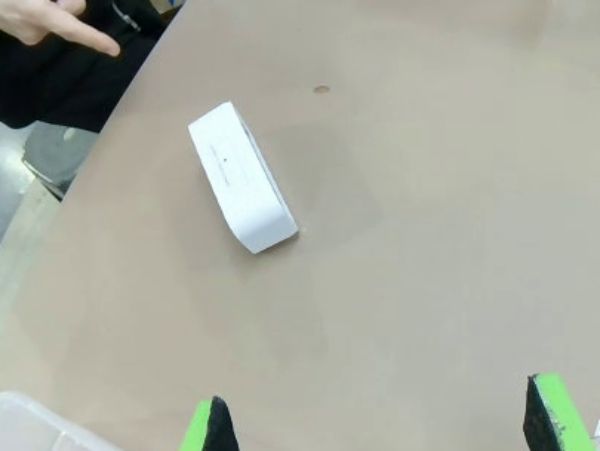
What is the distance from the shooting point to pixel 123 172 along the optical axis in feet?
1.906

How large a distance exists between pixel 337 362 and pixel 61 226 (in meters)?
0.349

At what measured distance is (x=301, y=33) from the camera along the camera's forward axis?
0.603 meters

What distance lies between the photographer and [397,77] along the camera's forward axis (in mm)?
550

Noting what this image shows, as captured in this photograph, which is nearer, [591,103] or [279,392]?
[279,392]

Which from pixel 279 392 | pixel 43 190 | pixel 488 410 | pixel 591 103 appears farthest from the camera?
pixel 43 190

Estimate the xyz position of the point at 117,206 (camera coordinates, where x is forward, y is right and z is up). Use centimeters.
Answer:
(56.5, -20.0, 2.1)

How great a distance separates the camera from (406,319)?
45.5 cm

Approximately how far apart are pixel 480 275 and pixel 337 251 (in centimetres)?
13.2

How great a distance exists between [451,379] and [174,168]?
0.354 m

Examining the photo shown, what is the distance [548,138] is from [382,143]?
0.167m

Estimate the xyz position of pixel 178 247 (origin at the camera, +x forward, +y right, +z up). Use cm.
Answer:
(53.0, -12.2, -2.1)

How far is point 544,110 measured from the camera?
501mm

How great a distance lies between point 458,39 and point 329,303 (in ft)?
1.063

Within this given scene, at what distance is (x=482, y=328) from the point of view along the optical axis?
437 millimetres

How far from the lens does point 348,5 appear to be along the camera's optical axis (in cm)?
60.5

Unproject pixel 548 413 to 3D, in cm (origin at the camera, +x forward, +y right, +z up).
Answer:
(11.0, 5.7, -4.4)

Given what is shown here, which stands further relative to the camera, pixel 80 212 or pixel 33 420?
pixel 80 212

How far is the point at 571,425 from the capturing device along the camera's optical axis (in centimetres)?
10.4

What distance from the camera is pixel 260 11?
63.2cm

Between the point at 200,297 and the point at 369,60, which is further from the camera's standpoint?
the point at 369,60

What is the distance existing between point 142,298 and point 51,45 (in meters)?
0.356

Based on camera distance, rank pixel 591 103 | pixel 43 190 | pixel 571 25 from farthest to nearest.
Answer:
pixel 43 190, pixel 571 25, pixel 591 103
